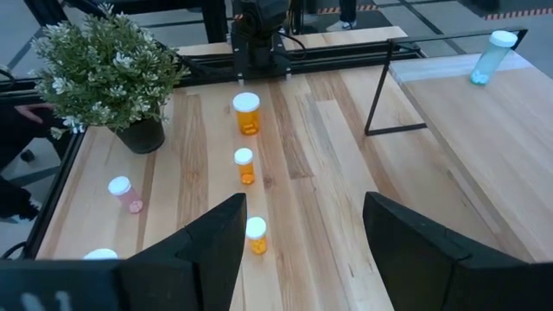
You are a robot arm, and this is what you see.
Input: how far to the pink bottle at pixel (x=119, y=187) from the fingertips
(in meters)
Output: Approx. 0.352 m
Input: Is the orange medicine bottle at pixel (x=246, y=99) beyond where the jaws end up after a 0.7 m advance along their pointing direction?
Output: No
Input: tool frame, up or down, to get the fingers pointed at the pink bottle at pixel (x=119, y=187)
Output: Down
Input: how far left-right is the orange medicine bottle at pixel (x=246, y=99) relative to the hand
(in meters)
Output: Left by 0.071 m
